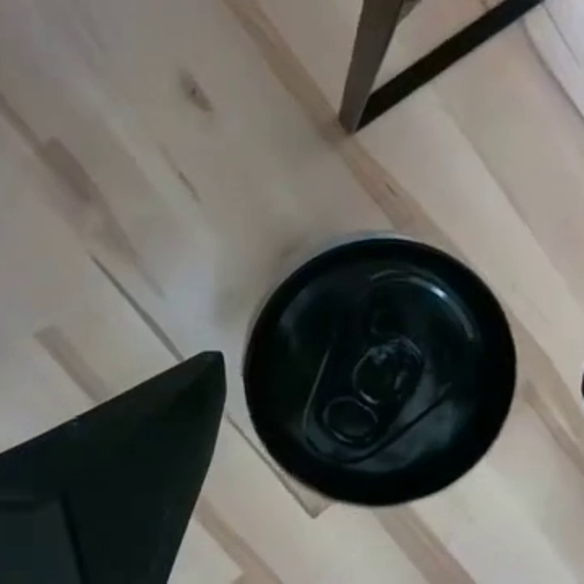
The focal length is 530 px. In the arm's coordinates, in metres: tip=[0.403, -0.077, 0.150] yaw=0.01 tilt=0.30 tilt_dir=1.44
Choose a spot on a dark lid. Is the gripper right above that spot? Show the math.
Dark lid: at (378, 365)
Going straight down, the gripper lands at: (417, 376)
Offset right in the picture ≈ -0.009 m
Offset up in the picture ≈ 0.003 m
Picture right, in the arm's axes = (cos(yaw), sin(yaw)) = (cos(0.01), sin(0.01)) = (1.000, 0.010)
Picture up, in the arm's axes = (-sin(yaw), cos(yaw)) = (-0.010, 1.000)
Move = offset right × picture right + offset up × picture up = -0.009 × (1.000, 0.010) + 0.003 × (-0.010, 1.000) = (-0.009, 0.003) m
Goal = tip + move = (0.403, -0.077) + (-0.009, 0.003) = (0.394, -0.074) m
Distance to move = √((-0.009)² + 0.003²) = 0.009 m
Lined up (within 0.02 m)? 0.009 < 0.02, so yes
